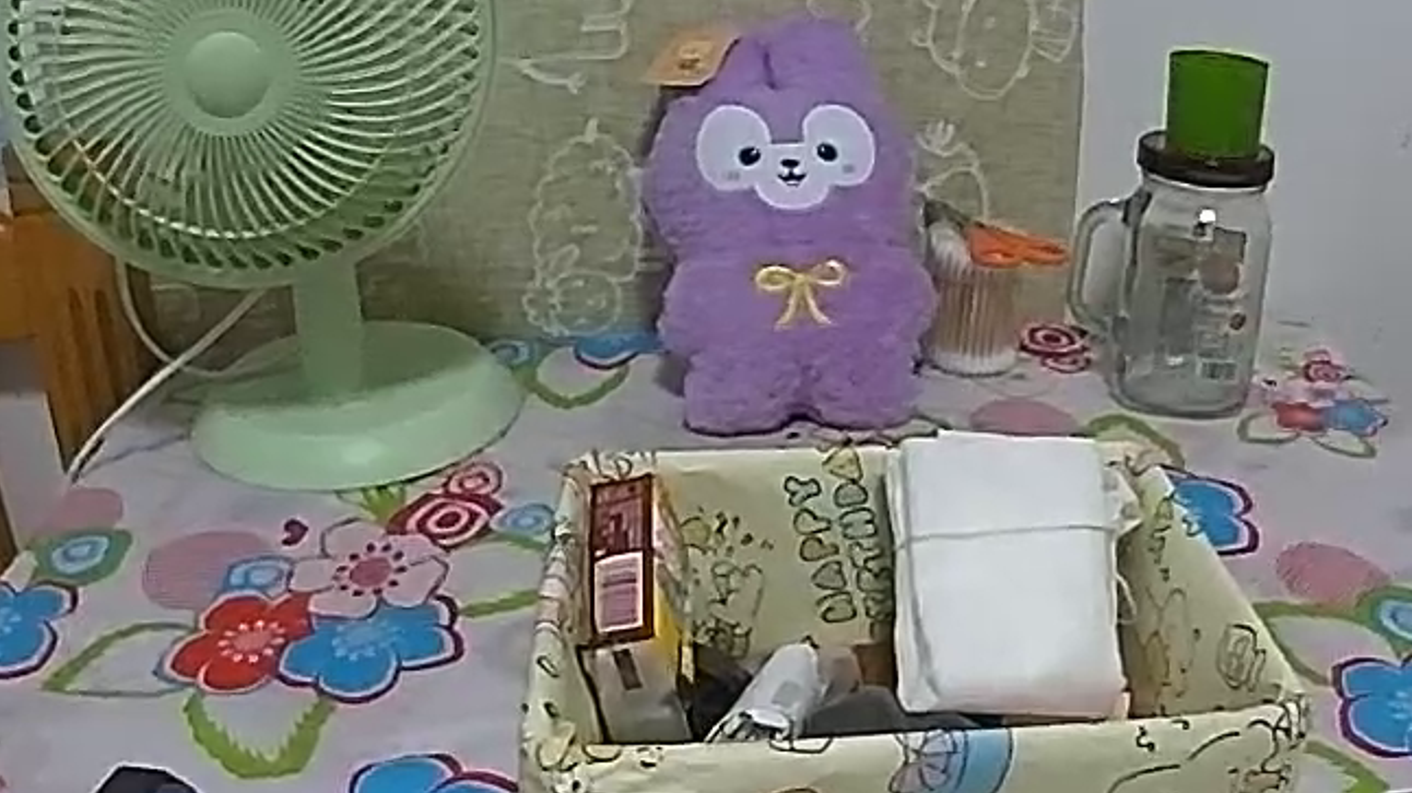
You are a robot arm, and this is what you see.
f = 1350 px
Question: Would the purple plush toy turn out too wide for fingers spreading to 3in? True or false?
Answer: true

Question: What horizontal direction, left or right, takes the purple plush toy to the green desk fan in this picture?
Answer: left

Question: The green desk fan won't move. To reach it, does the purple plush toy go up or down in the image?
Answer: up

